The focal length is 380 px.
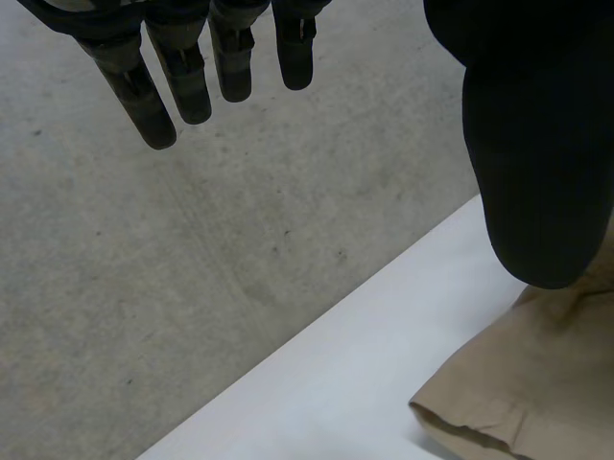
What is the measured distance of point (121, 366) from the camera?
0.560m

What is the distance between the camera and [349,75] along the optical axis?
815mm

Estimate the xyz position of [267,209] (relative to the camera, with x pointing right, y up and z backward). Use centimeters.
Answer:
(-7.5, 4.4, -69.3)

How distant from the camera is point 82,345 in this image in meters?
0.543

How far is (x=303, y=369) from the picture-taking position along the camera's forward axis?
52.9 centimetres

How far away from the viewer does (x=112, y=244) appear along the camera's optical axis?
0.576 metres

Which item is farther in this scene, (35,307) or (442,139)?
(442,139)

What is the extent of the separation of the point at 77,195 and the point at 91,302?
6.42 inches

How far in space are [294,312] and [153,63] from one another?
19.57 inches

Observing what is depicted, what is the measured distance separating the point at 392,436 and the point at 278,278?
40.1 cm

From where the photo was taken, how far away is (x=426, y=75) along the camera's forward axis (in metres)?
0.916

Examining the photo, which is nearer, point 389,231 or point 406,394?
point 406,394

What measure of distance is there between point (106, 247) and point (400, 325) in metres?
0.446

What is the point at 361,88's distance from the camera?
824 millimetres

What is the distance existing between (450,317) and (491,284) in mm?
73

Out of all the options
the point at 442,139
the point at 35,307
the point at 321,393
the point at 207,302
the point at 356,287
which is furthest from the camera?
the point at 442,139

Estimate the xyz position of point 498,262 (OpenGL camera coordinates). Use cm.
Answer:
(26.0, -3.9, -51.1)

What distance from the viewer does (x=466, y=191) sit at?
3.035 ft

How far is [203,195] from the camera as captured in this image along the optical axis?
25.46 inches

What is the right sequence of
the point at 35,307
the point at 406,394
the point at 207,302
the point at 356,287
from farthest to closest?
the point at 356,287
the point at 207,302
the point at 35,307
the point at 406,394

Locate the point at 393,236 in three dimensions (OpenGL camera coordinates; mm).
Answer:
(185, -6, -811)

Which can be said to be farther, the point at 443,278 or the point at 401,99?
the point at 401,99

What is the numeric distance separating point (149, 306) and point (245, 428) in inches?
9.73
